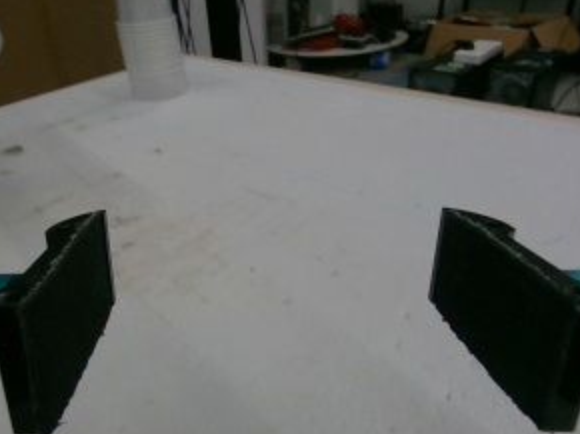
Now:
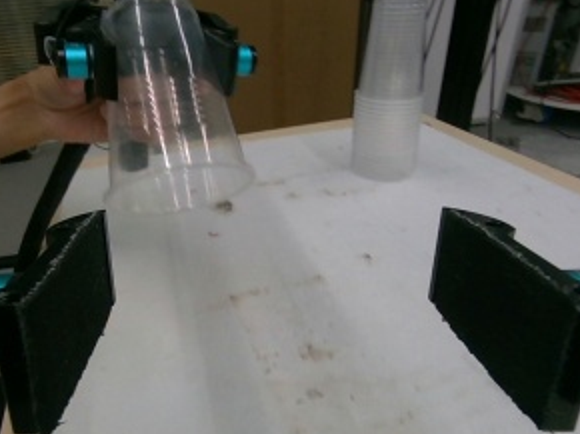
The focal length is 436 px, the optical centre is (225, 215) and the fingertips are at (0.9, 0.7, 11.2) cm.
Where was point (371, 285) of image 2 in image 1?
[166, 167]
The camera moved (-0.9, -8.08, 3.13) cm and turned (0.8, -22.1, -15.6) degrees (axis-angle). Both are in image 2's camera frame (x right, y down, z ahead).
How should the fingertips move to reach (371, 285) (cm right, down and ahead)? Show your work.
Match in image 1: (166, 167)
Lens distortion: small
Without the rotation = (166, 167) rotated by (-0.8, 22.1, 15.6) degrees = (350, 181)
Disparity in y = 181 - 285 = -104 px
Pixels from centre = 181 - 215 = -34 px
Depth = (focal length · move down - pixels from centre · move ahead) / disparity = (436 · (-8.08) - (-34) · 3.13) / (-104) = (-3522.88 - (-106.42)) / (-104) = -3416.46 / (-104) = 32.9 cm
Right of the camera = (x - centre x) · depth / focal length = (371 - 225) · 32.9 / 436 = 11.0 cm
Down from the camera = (y - centre y) · depth / focal length = (285 - 215) · 32.9 / 436 = 5.3 cm
From the fingertips = (right, down, depth) - fingertips = (11.0, 5.3, 32.9) - (0.9, 0.7, 11.2) = (10.1, 4.6, 21.7) cm
Is that point where the fingertips would close? no
